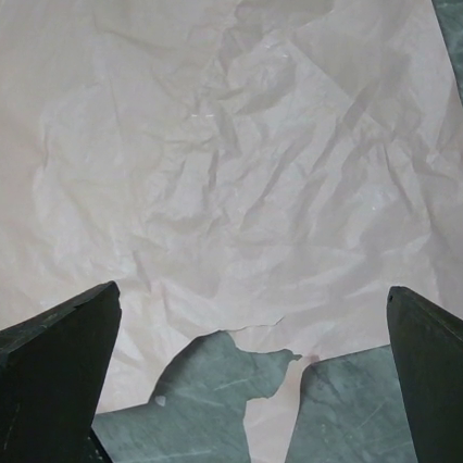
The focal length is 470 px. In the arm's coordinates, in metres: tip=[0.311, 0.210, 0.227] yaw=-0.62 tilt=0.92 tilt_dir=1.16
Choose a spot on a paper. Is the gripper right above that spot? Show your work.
Paper: pixel (180, 138)
Going straight down, the gripper lands at: (338, 268)
Gap right in the picture: about -0.128 m
Gap up in the picture: about 0.105 m
Picture right, in the arm's axes = (cos(yaw), sin(yaw)) = (cos(-0.62), sin(-0.62)) = (0.814, -0.581)
Picture up, in the arm's axes = (-sin(yaw), cos(yaw)) = (0.581, 0.814)
Move = gap right * picture right + gap up * picture up = -0.128 * (0.814, -0.581) + 0.105 * (0.581, 0.814) = (-0.043, 0.160) m
New position = tip + move = (0.311, 0.210) + (-0.043, 0.160) = (0.268, 0.370) m
Distance to move = sqrt((-0.043)^2 + 0.160^2) = 0.166 m
Lined up (within 0.02 m)? 0.166 >= 0.02, so no
